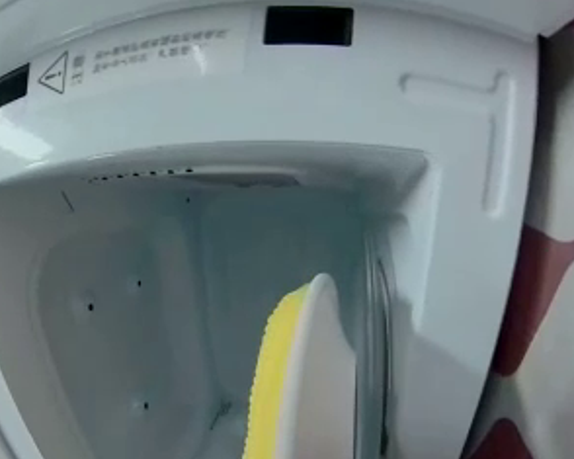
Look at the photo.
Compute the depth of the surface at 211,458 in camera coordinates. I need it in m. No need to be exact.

0.27 m.

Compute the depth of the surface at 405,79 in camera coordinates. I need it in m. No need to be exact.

0.07 m.

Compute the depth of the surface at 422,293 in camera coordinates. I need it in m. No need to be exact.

0.08 m.

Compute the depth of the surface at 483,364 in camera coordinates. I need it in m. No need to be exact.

0.08 m.

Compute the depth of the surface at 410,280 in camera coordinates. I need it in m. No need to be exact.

0.09 m.

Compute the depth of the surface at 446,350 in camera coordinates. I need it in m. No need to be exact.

0.08 m.

